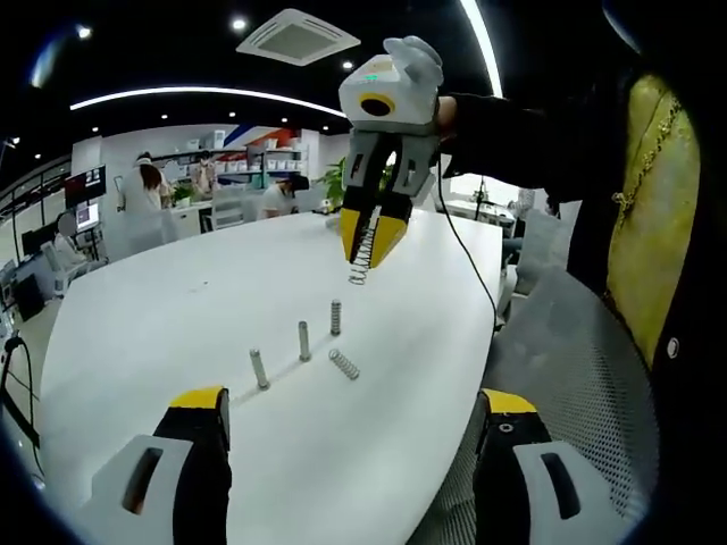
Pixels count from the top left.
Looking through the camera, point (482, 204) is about 300.1 cm away.
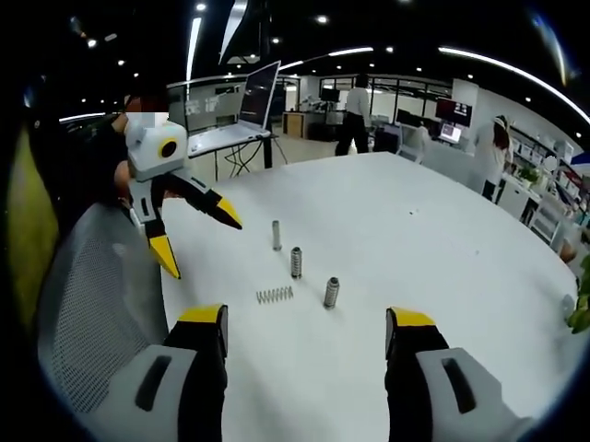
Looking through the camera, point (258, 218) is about 43.6 cm away.
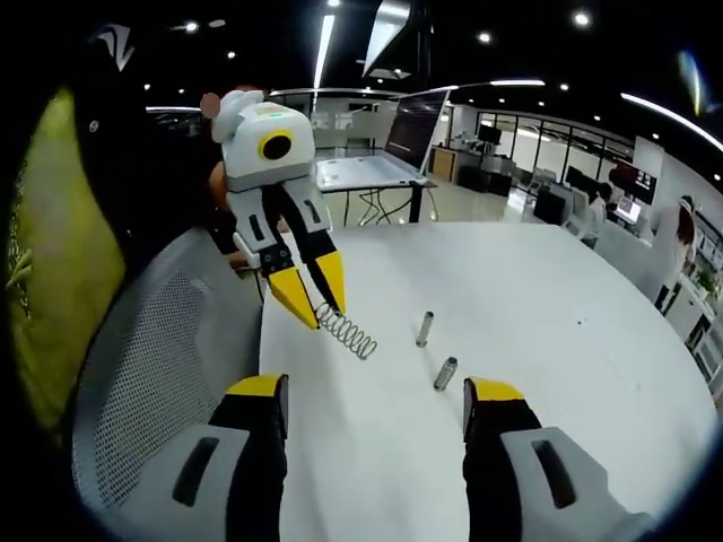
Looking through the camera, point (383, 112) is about 466.3 cm away.
